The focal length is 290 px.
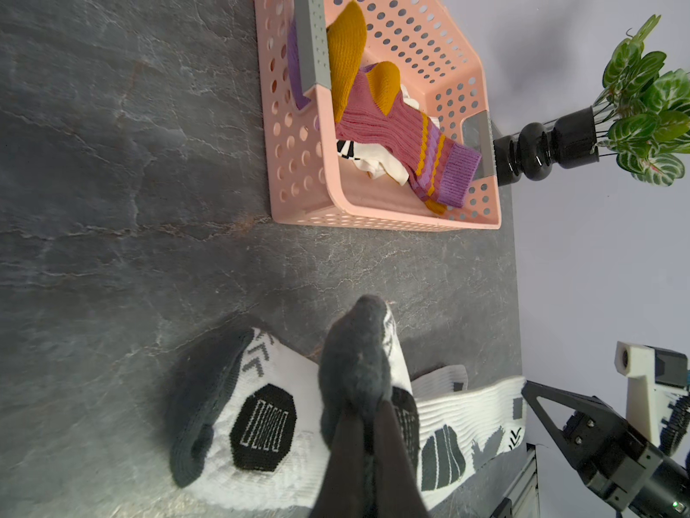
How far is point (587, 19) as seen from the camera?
1.532ft

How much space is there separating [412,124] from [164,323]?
0.938 ft

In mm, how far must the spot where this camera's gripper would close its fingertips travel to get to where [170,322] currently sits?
131

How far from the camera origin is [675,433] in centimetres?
24.7

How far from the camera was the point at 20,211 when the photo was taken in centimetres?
13.6

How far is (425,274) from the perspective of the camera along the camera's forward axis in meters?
0.38

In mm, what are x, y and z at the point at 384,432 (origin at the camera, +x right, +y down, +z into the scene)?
(10, 41, 74)

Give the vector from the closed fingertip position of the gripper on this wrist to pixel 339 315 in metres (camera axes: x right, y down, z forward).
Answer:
(-0.009, -0.002, 0.170)

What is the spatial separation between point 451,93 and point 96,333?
436 mm

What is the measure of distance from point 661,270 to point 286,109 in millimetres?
776

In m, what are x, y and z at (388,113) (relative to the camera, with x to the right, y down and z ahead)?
(0.045, -0.139, 0.293)

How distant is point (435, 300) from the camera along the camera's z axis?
1.289ft

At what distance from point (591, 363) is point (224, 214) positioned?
77.7cm

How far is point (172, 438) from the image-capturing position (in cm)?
16.9

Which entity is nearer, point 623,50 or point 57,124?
point 57,124

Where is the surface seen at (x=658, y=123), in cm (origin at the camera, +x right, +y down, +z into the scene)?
(43.3, -17.5, 37.6)

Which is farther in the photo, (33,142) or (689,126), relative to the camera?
(689,126)

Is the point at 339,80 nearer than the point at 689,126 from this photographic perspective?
Yes

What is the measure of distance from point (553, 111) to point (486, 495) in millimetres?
774

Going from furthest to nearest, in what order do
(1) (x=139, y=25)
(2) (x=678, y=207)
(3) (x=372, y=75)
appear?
(2) (x=678, y=207) > (3) (x=372, y=75) > (1) (x=139, y=25)

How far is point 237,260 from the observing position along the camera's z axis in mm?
203

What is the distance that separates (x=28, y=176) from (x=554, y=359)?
0.84 metres

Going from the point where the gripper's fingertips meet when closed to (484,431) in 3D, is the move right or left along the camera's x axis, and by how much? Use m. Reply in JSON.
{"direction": "right", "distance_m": 0.145}

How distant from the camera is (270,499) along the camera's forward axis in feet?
0.62

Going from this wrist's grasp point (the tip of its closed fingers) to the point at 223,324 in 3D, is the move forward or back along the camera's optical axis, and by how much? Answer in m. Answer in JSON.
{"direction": "forward", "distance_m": 0.097}

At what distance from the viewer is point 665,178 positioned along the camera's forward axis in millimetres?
430

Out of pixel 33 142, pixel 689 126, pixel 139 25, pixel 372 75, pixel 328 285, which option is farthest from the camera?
pixel 689 126
